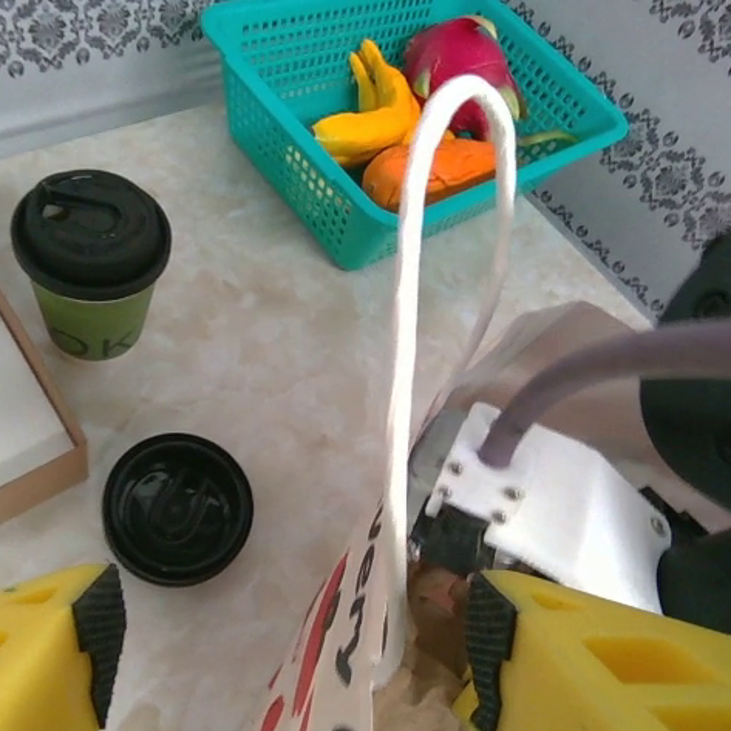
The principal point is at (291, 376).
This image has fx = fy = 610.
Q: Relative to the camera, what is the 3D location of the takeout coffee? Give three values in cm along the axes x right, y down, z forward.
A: (-10.6, -6.0, 32.4)
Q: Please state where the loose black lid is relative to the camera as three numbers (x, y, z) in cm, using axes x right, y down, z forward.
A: (-6.9, 8.1, 37.4)
